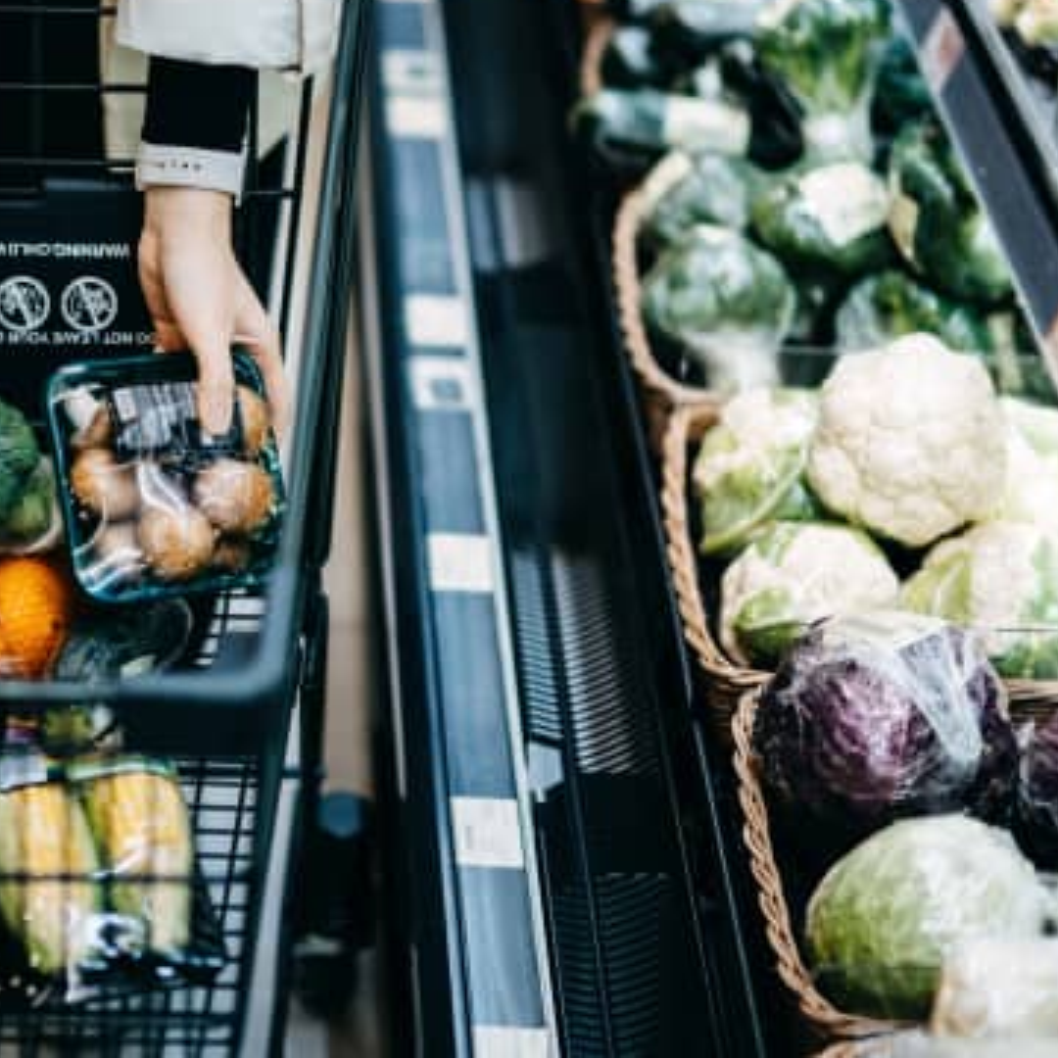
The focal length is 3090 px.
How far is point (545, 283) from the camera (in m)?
2.828
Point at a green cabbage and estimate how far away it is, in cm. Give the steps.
Pixel: (915, 909)
Opposite edges: (815, 968), (1018, 850)
Apparent size = sqrt((1018 - 815)**2 + (968 - 850)**2) = 235 px
Physical size ~ 14.5 cm
Depth = focal length * physical size / apparent size = 3090 * 14.5 / 235 = 190.7 cm
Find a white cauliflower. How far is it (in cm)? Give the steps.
Pixel: (909, 439)
Opposite edges: (909, 545), (912, 333)
Apparent size = sqrt((912 - 909)**2 + (545 - 333)**2) = 212 px
Physical size ~ 15.6 cm
Depth = focal length * physical size / apparent size = 3090 * 15.6 / 212 = 227.4 cm
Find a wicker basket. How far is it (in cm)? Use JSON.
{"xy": [745, 674], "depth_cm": 216.5}
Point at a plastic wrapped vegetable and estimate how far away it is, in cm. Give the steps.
Pixel: (883, 727)
Opposite edges: (753, 742), (1003, 709)
Apparent size = sqrt((1003 - 753)**2 + (742 - 709)**2) = 252 px
Physical size ~ 16.5 cm
Depth = focal length * physical size / apparent size = 3090 * 16.5 / 252 = 202.3 cm
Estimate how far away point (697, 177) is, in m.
2.645
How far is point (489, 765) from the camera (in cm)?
227.5
